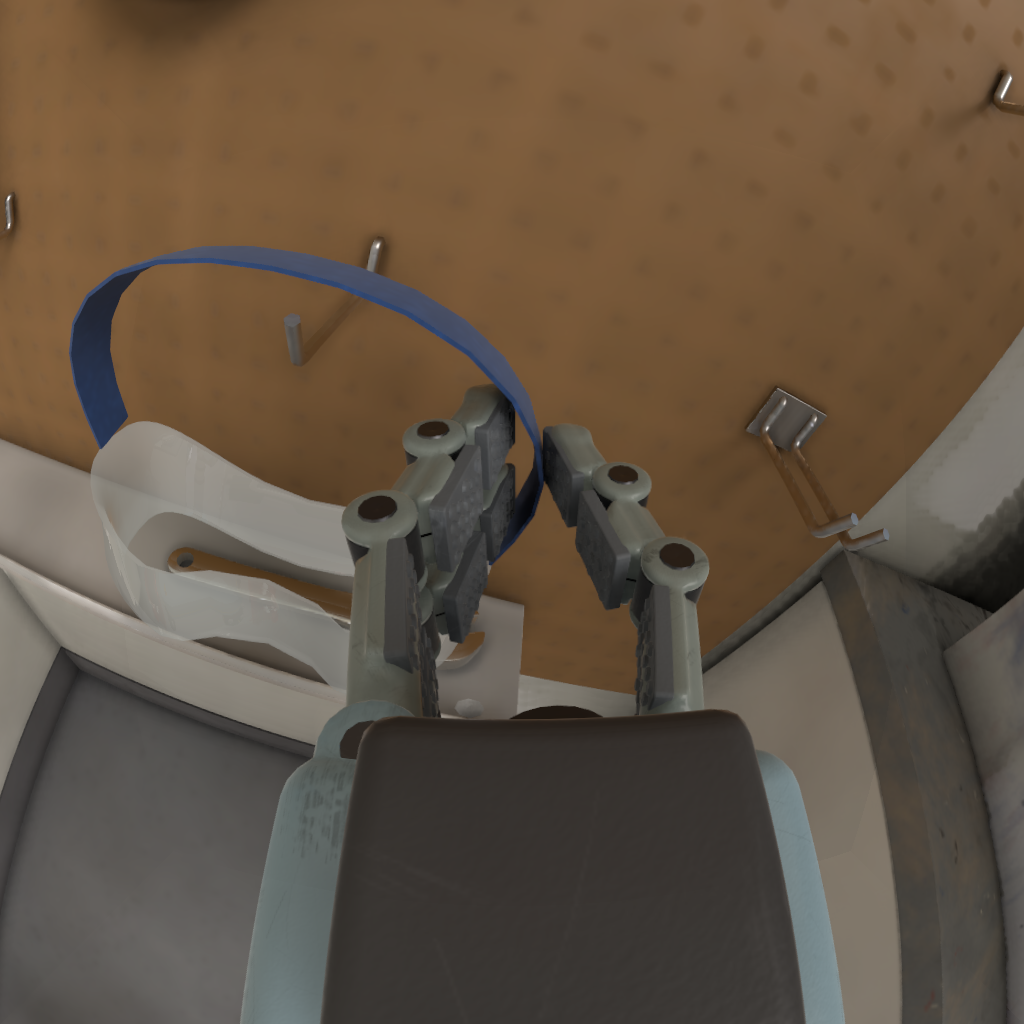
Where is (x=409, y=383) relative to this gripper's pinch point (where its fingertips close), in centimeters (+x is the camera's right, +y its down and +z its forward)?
(-5.3, -4.6, 7.9)

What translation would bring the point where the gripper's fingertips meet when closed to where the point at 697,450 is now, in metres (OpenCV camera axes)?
(0.089, -0.017, 0.095)

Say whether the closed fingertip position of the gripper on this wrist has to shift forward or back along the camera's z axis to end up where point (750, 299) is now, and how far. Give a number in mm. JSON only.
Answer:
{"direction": "forward", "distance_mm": 35}

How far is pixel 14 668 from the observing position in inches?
20.32

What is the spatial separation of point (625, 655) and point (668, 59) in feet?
1.280

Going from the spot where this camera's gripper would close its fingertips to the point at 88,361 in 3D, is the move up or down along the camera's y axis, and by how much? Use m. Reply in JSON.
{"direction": "up", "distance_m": 0.036}

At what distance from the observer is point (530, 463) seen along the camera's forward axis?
255 mm

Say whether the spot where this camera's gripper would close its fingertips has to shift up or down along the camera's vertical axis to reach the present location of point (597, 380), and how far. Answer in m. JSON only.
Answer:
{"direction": "up", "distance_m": 0.045}

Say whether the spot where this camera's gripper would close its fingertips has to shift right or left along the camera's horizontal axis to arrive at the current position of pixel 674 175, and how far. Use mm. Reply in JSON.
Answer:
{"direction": "right", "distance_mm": 55}

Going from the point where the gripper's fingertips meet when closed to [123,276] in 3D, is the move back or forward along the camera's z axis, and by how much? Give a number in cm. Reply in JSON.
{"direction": "back", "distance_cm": 5.4}

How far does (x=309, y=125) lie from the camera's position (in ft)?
0.455

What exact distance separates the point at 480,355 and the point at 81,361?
13.4 cm

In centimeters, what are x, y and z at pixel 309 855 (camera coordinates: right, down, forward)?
(-2.2, 3.7, 4.3)

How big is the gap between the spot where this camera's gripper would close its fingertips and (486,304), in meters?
0.088

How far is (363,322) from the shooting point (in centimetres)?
20.2

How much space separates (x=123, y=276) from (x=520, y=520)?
138 millimetres

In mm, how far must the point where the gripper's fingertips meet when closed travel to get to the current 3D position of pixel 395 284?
64

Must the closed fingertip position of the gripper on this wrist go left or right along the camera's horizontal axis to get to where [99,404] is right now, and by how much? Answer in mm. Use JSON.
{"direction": "left", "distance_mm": 153}

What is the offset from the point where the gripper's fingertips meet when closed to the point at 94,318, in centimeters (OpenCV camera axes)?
(-13.2, -4.5, -3.8)

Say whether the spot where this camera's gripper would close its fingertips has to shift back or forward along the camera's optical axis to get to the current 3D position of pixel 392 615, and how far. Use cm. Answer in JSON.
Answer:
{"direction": "back", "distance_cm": 7.0}
